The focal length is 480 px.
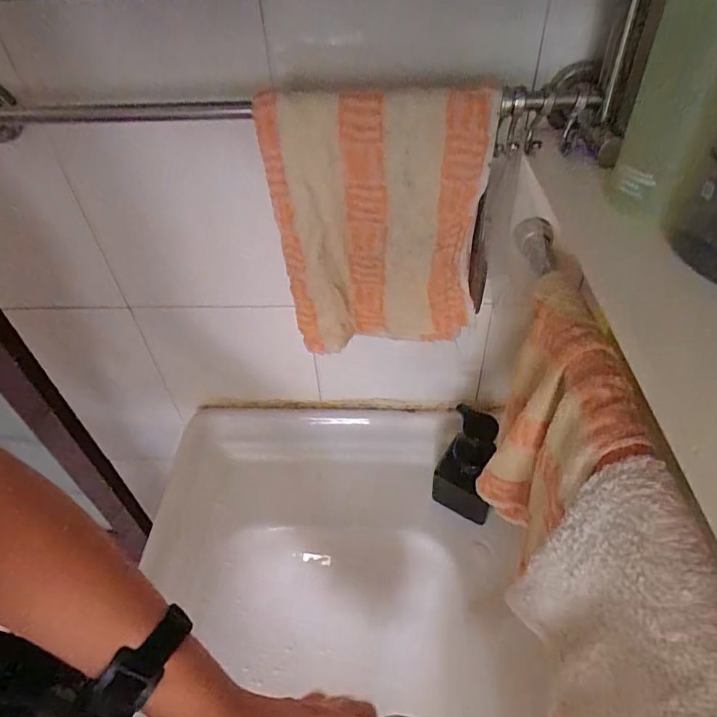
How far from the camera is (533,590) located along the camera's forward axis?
292 mm

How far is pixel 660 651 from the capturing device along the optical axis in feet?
0.608

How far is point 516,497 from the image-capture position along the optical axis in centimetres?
38.4

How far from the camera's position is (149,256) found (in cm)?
49.8

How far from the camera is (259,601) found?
54.8 centimetres

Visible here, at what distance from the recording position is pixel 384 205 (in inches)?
13.91

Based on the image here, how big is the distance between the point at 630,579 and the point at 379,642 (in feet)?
1.336

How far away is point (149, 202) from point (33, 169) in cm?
10.0

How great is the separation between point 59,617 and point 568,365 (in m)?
0.371

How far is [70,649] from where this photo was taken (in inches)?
12.87

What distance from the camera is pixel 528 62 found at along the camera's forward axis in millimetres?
362

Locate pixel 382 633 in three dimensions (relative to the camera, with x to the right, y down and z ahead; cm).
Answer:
(2.7, 30.8, 53.8)

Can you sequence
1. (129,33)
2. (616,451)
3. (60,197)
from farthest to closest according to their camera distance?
(60,197)
(129,33)
(616,451)

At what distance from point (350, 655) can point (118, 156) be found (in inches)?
22.05

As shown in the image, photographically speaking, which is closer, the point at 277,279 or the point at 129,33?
the point at 129,33

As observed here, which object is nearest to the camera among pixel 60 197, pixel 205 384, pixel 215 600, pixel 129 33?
pixel 129 33

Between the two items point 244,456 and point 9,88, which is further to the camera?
point 244,456

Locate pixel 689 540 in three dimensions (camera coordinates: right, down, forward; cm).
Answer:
(13.5, 7.4, 19.6)

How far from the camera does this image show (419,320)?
0.423 m

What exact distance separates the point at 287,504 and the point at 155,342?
0.256m

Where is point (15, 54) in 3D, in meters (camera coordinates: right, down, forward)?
(-0.260, -0.231, 0.365)

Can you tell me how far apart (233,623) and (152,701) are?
0.213 metres
